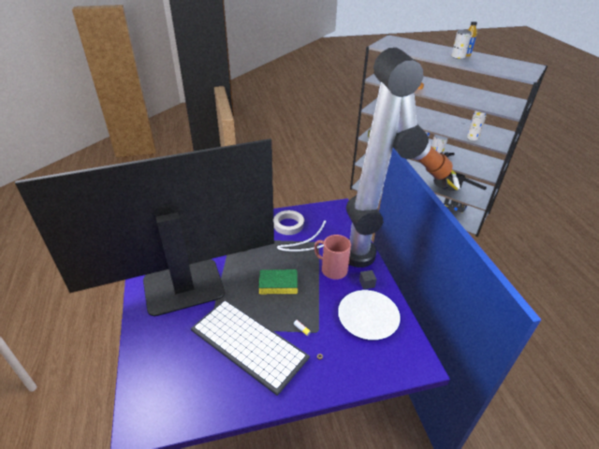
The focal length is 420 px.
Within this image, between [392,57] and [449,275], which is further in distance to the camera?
[449,275]

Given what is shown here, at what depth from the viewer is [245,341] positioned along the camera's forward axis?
1.095 metres

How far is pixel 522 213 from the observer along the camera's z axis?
2.612m

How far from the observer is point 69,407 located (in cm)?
162.4

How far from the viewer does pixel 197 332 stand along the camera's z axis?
1.119 m

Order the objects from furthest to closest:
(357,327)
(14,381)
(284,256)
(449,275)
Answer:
(14,381) > (284,256) > (449,275) > (357,327)

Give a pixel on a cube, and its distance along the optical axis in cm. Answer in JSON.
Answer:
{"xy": [368, 280], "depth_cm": 124.3}

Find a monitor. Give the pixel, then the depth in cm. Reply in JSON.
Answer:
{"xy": [156, 221], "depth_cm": 105.3}

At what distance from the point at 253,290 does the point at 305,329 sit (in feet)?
0.702

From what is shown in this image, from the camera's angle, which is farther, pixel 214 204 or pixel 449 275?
pixel 449 275

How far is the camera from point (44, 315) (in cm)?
195.2

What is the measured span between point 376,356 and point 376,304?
169 mm

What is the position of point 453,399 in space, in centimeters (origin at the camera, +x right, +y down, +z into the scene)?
(48.9, 55.7, 134.1)

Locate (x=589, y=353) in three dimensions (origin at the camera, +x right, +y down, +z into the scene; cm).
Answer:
(127.1, 56.5, 185.3)

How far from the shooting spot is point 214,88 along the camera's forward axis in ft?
8.745

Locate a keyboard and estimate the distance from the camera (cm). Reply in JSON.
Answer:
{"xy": [251, 346], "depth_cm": 108.5}

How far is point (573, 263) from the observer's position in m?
2.284

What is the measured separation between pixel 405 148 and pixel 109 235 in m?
0.780

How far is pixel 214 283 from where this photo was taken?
1.256 metres

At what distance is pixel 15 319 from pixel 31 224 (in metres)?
0.714
